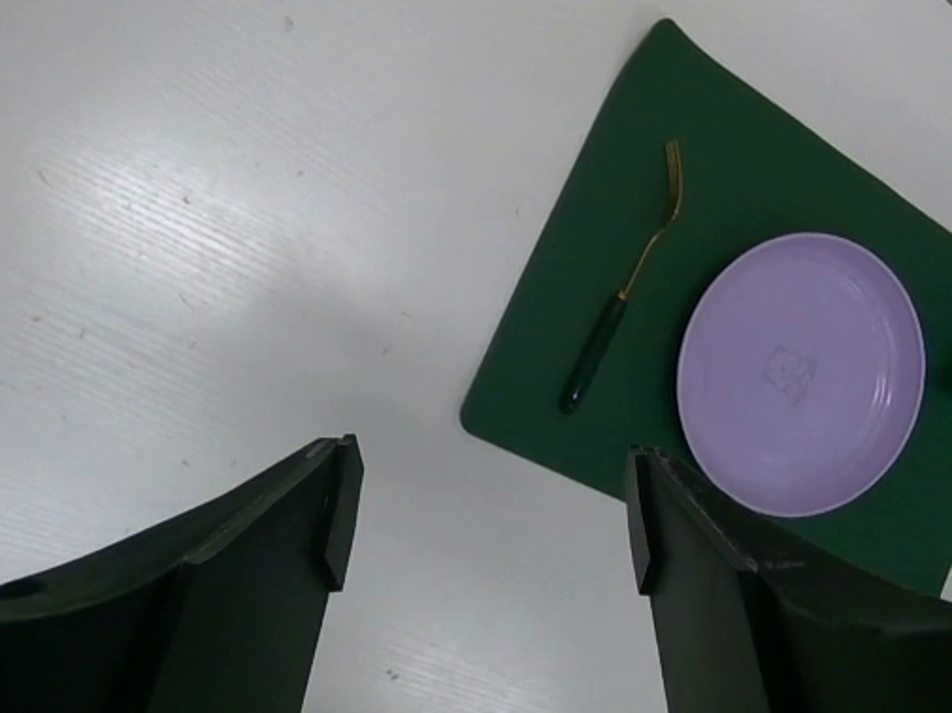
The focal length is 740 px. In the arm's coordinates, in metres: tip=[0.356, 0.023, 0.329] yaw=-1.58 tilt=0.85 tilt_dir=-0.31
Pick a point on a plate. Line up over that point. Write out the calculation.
Plate: pixel (802, 364)
Spot straight below the gripper: (342, 362)
Offset right in the image ≈ 0.324 m
Offset up in the image ≈ -0.006 m
Image right, in the arm's axes = (cos(yaw), sin(yaw)) = (cos(-1.58), sin(-1.58)) = (-0.009, -1.000)
Image up, in the arm's axes = (-sin(yaw), cos(yaw)) = (1.000, -0.009)
Move = offset right × image right + offset up × image up = 0.324 × (-0.009, -1.000) + (-0.006) × (1.000, -0.009) = (-0.009, -0.324) m
New position = tip + move = (0.356, 0.023) + (-0.009, -0.324) = (0.347, -0.301) m
Distance to move = √((-0.009)² + (-0.324)²) = 0.324 m
Lined up already (within 0.02 m)? 0.324 ≥ 0.02, so no
